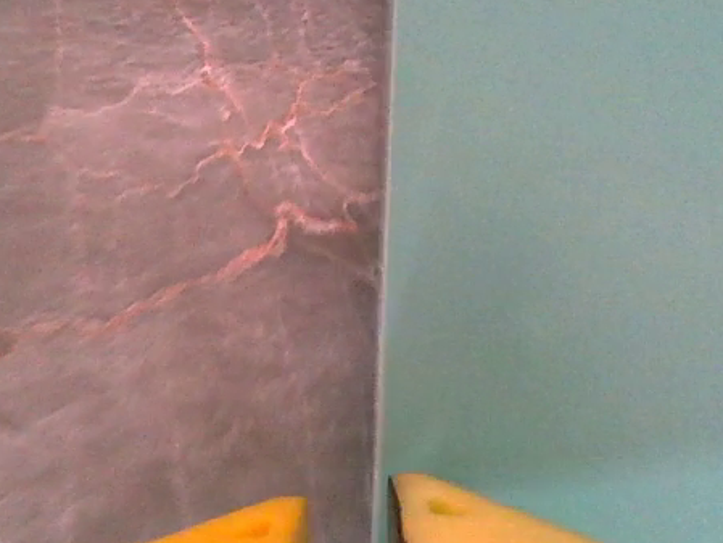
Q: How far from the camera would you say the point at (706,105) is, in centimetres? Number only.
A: 11.0
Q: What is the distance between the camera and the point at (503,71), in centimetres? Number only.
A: 10.9
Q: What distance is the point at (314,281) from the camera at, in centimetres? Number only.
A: 11.2
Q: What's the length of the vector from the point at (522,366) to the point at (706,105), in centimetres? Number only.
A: 5.4
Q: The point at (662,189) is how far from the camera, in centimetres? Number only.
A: 11.0
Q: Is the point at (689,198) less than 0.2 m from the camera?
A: Yes.
